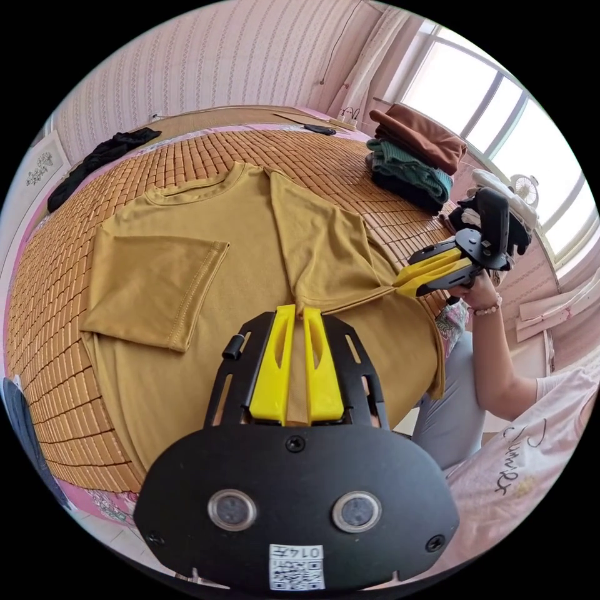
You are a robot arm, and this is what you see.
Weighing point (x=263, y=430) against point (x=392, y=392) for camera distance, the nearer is point (x=263, y=430).
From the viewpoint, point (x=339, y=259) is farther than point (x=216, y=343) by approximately 9 centimetres.
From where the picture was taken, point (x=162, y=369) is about 16 centimetres away.
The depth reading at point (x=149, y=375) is 15 centimetres.
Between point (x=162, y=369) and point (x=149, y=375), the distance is 2 centimetres.
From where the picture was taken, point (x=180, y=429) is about 14 centimetres away.
